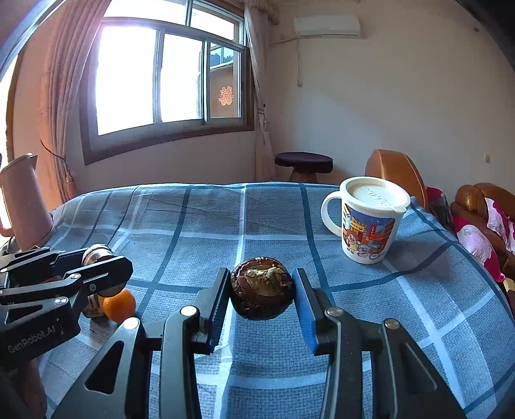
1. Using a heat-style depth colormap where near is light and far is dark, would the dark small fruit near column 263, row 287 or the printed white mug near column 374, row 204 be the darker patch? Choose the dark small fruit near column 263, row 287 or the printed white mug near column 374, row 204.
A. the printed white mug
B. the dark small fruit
A
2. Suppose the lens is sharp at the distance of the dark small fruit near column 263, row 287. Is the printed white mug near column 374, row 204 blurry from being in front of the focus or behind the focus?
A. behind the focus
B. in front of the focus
A
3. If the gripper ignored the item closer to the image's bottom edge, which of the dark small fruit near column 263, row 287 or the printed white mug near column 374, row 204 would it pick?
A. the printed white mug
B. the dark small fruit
A
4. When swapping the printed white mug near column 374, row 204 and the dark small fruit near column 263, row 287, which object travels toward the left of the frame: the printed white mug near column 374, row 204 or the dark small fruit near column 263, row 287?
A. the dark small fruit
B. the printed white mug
B
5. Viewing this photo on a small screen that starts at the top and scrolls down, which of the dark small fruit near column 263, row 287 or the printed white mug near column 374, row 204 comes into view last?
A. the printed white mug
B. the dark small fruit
B
